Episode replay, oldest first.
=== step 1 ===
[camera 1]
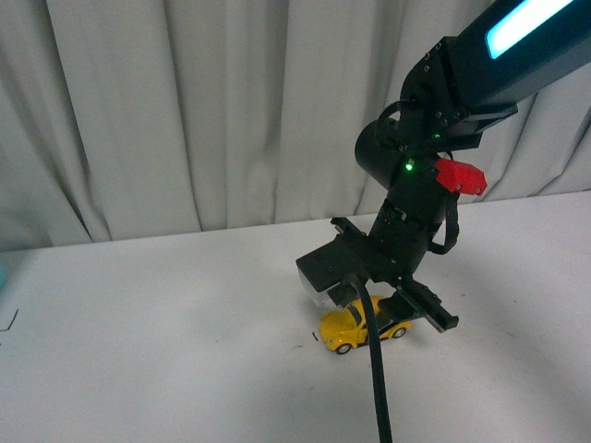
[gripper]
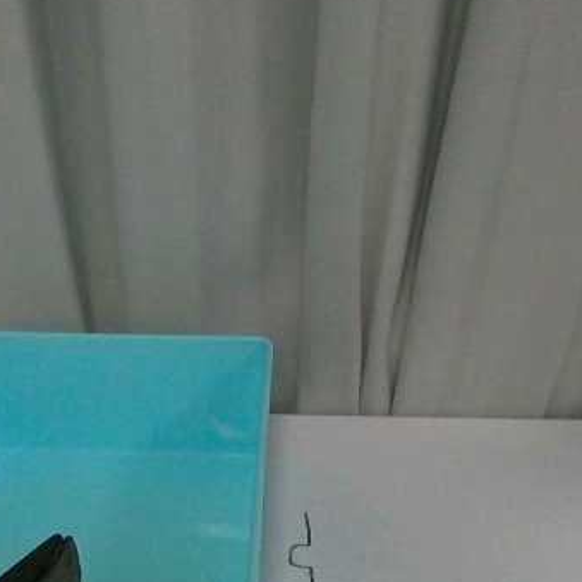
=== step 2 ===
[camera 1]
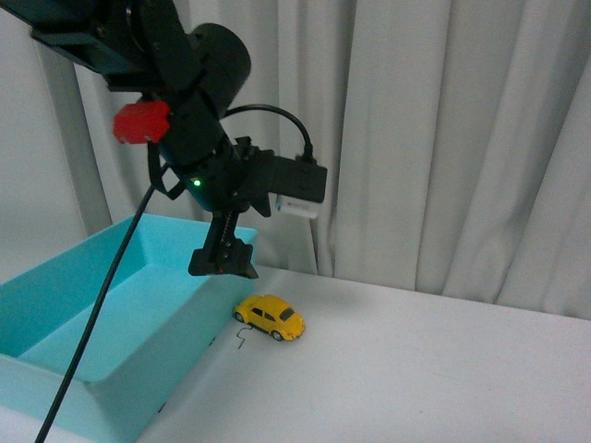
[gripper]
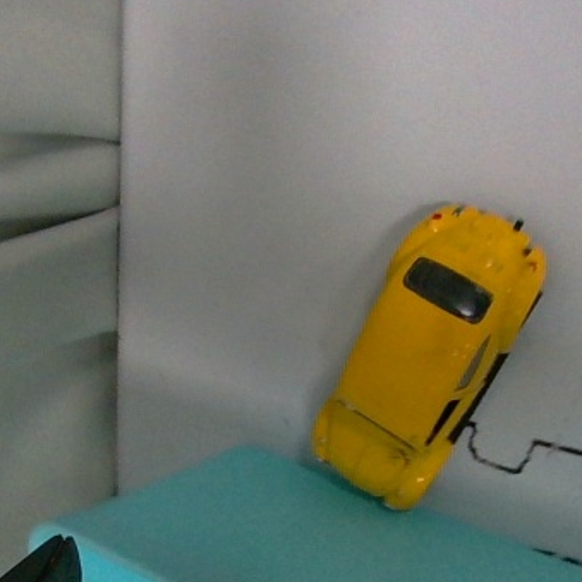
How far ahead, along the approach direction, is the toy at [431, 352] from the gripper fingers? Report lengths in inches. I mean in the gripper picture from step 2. 4.3
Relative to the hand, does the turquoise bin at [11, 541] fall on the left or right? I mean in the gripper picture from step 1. left
